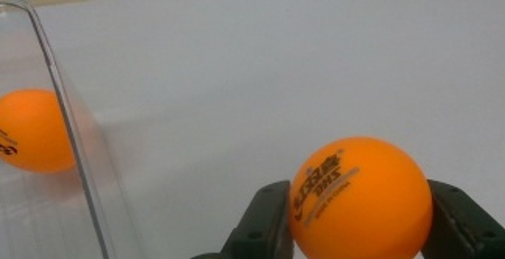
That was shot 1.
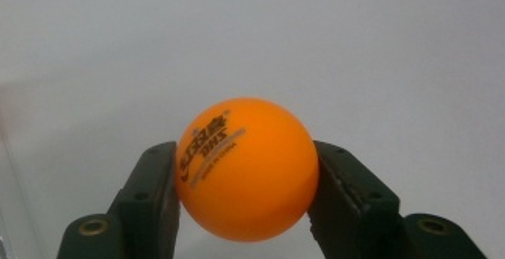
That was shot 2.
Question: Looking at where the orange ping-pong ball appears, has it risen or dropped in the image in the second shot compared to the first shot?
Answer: risen

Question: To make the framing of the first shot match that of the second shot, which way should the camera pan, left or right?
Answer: right

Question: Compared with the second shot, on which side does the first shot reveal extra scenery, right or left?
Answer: left

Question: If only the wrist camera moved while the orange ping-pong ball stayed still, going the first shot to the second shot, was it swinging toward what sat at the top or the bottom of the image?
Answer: the bottom

